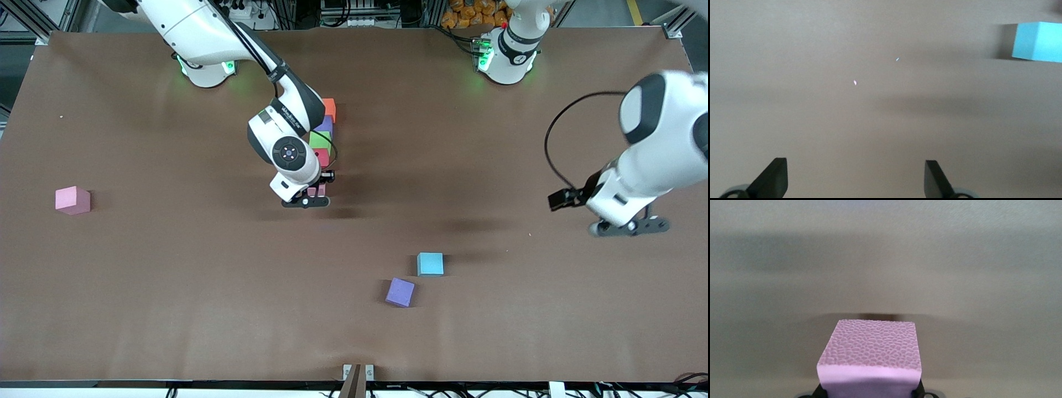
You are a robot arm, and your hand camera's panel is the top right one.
Q1. In the end effector's frame, what displacement reaches the light blue block at 1038,41? Tell me briefly.
A1. About 26.7 cm right, 10.9 cm up and 20.2 cm forward.

